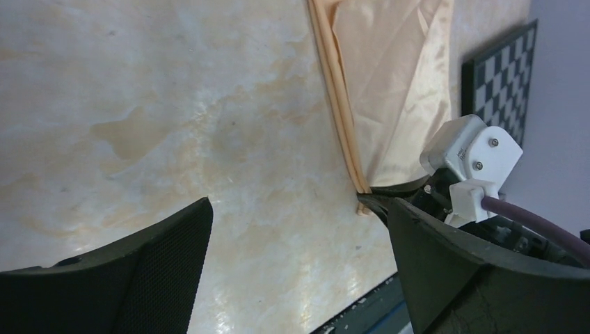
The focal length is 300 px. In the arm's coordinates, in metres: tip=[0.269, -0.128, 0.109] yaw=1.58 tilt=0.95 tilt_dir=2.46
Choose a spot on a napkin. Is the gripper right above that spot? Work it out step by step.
Napkin: at (389, 90)
Spot straight below the gripper: (211, 174)
Gap right in the image ~ 0.223 m
Gap up in the image ~ 0.068 m
Image right, in the arm's axes = (cos(yaw), sin(yaw)) = (cos(1.58), sin(1.58)) = (-0.009, 1.000)
Image up, in the arm's axes = (-sin(yaw), cos(yaw)) = (-1.000, -0.009)
Move = gap right * image right + gap up * image up = 0.223 * (-0.009, 1.000) + 0.068 * (-1.000, -0.009) = (-0.070, 0.222) m
Target = tip + move = (0.269, -0.128) + (-0.070, 0.222) = (0.199, 0.094) m
Distance to move = sqrt((-0.070)**2 + 0.222**2) = 0.233 m
Lined up (within 0.02 m)? 0.233 >= 0.02, so no
